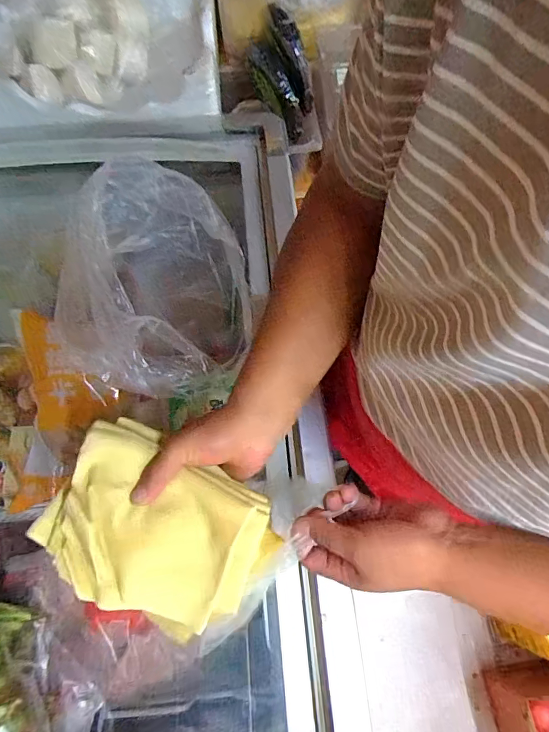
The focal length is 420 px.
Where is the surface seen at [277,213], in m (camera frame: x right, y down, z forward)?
(0.006, -0.294, 0.801)

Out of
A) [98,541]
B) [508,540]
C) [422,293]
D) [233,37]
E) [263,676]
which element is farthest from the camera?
[233,37]

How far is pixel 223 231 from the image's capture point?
1.900ft

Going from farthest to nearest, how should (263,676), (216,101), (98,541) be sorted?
1. (216,101)
2. (263,676)
3. (98,541)

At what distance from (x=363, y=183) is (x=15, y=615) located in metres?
0.550

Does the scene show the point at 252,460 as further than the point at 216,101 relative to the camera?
No

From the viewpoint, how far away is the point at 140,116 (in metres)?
0.718

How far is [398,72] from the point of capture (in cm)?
23.2

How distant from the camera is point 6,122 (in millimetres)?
712

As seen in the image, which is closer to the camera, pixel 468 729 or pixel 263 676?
pixel 263 676

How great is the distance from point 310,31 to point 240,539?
39.16 inches

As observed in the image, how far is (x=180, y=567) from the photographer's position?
0.380 m

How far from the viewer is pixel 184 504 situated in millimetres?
392

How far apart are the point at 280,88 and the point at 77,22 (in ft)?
1.167

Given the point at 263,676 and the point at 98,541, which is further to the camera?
the point at 263,676

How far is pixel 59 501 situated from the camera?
422 mm

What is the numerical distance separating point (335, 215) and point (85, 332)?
0.344 metres

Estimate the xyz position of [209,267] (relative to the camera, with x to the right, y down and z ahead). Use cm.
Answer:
(-9.8, -14.8, 63.0)

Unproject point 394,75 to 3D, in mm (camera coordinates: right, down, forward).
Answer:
(67, -163, 234)

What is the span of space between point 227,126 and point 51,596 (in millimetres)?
788

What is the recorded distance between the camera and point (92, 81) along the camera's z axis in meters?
0.720

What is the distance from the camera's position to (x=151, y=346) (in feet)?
1.682

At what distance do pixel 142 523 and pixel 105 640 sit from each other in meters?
0.297
